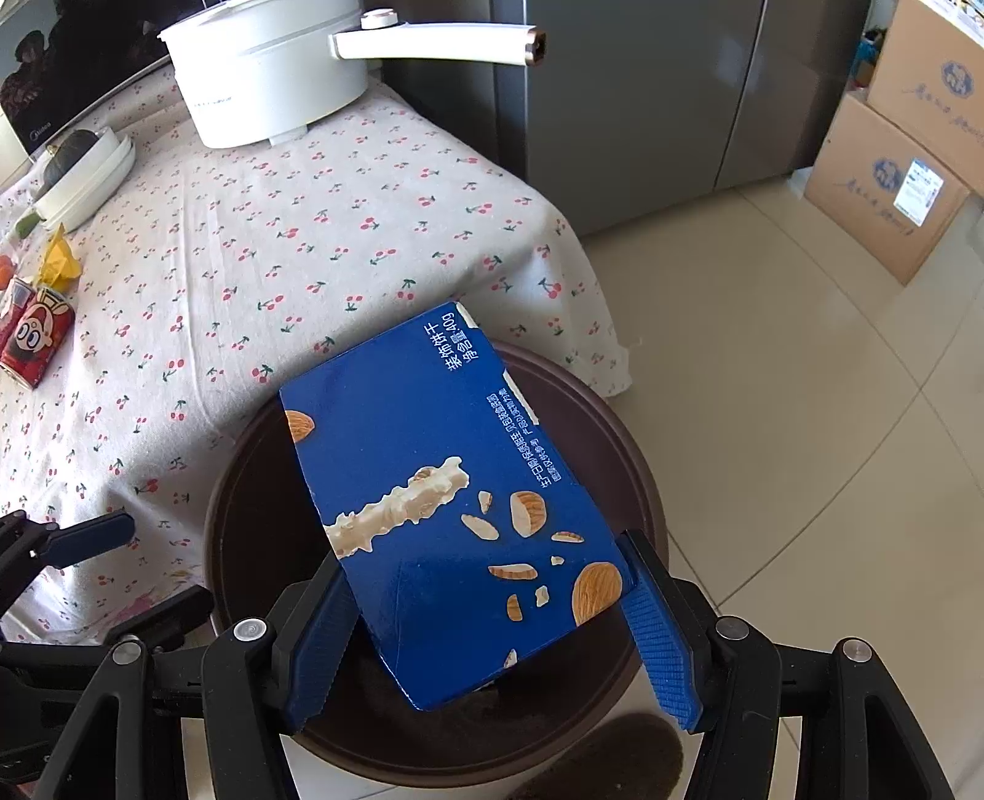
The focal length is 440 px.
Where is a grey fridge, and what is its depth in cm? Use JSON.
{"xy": [646, 93], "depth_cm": 45.0}
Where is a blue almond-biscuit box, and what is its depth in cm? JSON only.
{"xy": [443, 493], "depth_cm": 10.4}
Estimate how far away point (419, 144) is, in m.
0.346
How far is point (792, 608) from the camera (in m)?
0.411
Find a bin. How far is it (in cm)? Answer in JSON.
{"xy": [634, 468], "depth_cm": 23.0}
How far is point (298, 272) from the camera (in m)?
0.265
